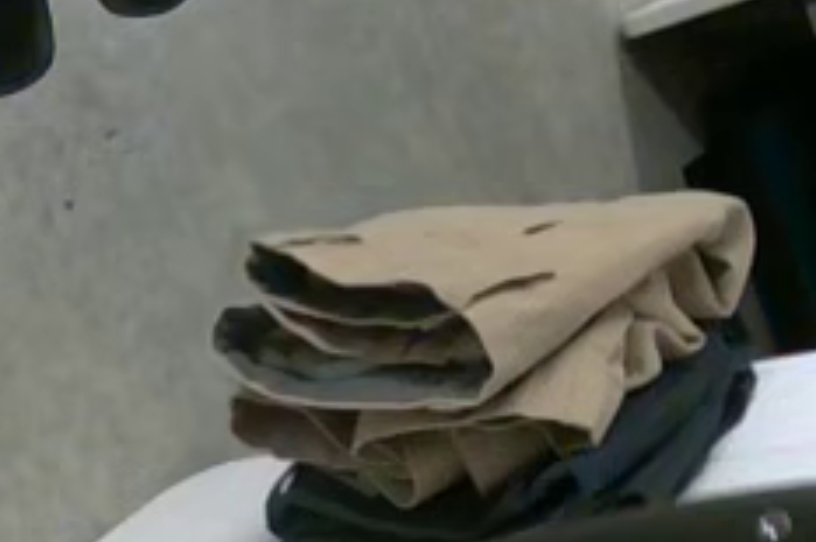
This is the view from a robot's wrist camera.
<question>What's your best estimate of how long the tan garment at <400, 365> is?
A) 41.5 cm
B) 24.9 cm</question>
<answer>B</answer>
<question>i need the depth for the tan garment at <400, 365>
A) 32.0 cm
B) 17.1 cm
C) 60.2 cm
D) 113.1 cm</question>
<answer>C</answer>
